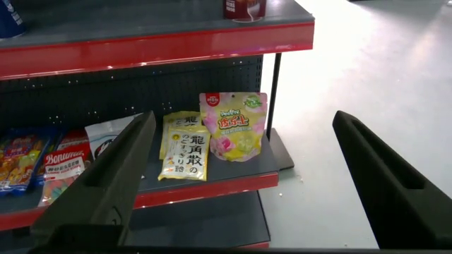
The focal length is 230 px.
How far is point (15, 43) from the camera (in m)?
0.31
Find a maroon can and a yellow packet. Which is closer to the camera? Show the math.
Maroon can: at (244, 10), depth: about 33.1 cm
Yellow packet: at (188, 138), depth: about 72.9 cm
Depths: 33.1 < 72.9
Closer: maroon can
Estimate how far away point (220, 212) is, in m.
1.01
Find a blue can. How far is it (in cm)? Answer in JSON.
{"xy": [16, 27], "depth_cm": 32.9}
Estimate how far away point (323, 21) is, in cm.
232.7
